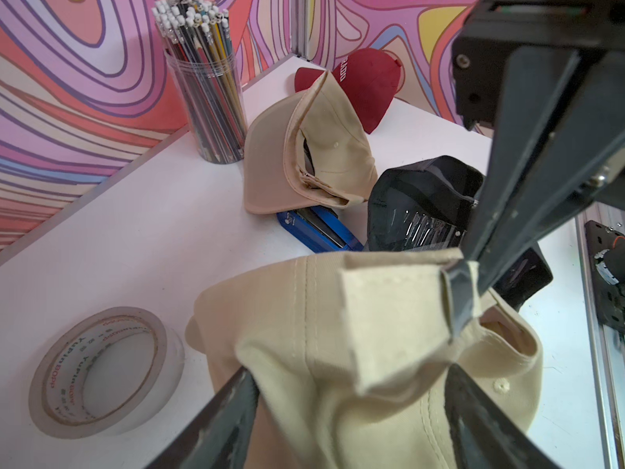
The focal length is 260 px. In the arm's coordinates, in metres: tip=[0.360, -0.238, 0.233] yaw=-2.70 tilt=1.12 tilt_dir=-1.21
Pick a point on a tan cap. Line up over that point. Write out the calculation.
Tan cap: at (314, 120)
Where the gripper would land: (315, 419)
Error right in the image ≈ -0.031 m
Error up in the image ≈ 0.353 m
Image right, in the arm's axes = (cos(yaw), sin(yaw)) = (cos(-2.70), sin(-2.70)) = (-0.904, -0.427)
Image up, in the arm's axes = (-sin(yaw), cos(yaw)) = (0.427, -0.904)
Move = error right × image right + error up × image up = -0.031 × (-0.904, -0.427) + 0.353 × (0.427, -0.904) = (0.179, -0.306) m
Goal = tip + move = (0.360, -0.238) + (0.179, -0.306) = (0.539, -0.544) m
Length of the move = √(0.179² + (-0.306)²) = 0.355 m
Already lined up (within 0.02 m)? 0.355 ≥ 0.02, so no
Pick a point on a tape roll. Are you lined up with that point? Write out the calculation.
Tape roll: at (61, 415)
Where the gripper would land: (315, 419)
Error right in the image ≈ -0.208 m
Error up in the image ≈ 0.001 m
Image right, in the arm's axes = (cos(yaw), sin(yaw)) = (cos(-2.70), sin(-2.70)) = (-0.904, -0.427)
Image up, in the arm's axes = (-sin(yaw), cos(yaw)) = (0.427, -0.904)
Move = error right × image right + error up × image up = -0.208 × (-0.904, -0.427) + 0.001 × (0.427, -0.904) = (0.188, 0.088) m
Goal = tip + move = (0.360, -0.238) + (0.188, 0.088) = (0.548, -0.150) m
Length of the move = √(0.188² + 0.088²) = 0.208 m
Lined up (within 0.02 m)? 0.208 ≥ 0.02, so no
